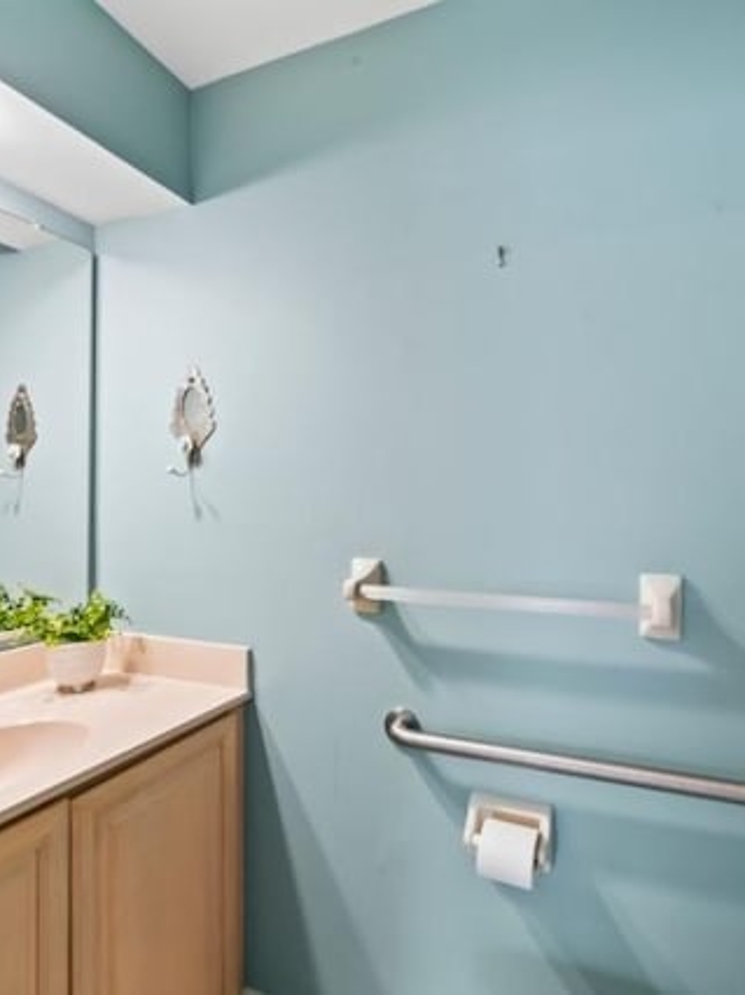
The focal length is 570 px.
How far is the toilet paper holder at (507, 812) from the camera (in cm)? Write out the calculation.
Endpoints: (463, 822), (553, 839)
True size: about 18.3 cm
Apparent size = sqrt((553 - 463)^2 + (839 - 822)^2) = 92 px
Depth = focal length * true size / apparent size = 570 * 18.3 / 92 = 113.4 cm
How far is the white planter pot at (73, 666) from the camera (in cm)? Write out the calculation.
Endpoints: (46, 657), (107, 657)
True size: about 15.0 cm
Apparent size = 107 - 46 = 61 px
Depth = focal length * true size / apparent size = 570 * 15.0 / 61 = 140.2 cm
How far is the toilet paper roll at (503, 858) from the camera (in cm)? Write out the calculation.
Endpoints: (506, 820), (506, 885)
True size: about 12.1 cm
Apparent size = 885 - 820 = 65 px
Depth = focal length * true size / apparent size = 570 * 12.1 / 65 = 106.1 cm
